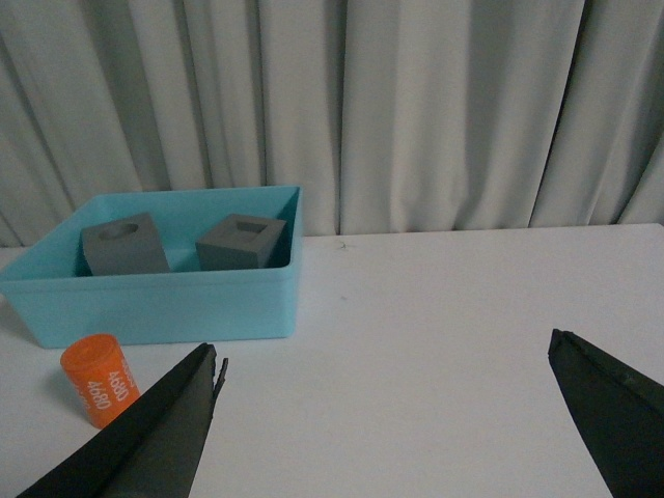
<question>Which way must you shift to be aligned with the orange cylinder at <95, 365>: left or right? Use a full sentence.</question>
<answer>With the gripper as reference, the orange cylinder at <95, 365> sits to the left.</answer>
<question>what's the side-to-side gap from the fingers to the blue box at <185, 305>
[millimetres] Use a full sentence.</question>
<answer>Measured left/right from the fingertips, the blue box at <185, 305> sits 172 mm left.</answer>
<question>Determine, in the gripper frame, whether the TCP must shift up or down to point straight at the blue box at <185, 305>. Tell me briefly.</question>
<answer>The gripper should go down.</answer>
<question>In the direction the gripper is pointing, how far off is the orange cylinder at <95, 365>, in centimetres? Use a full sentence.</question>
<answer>The orange cylinder at <95, 365> lies ahead of the gripper tips, along the gripper axis, by 17.9 cm.</answer>
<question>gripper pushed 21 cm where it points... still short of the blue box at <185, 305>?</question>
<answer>yes</answer>
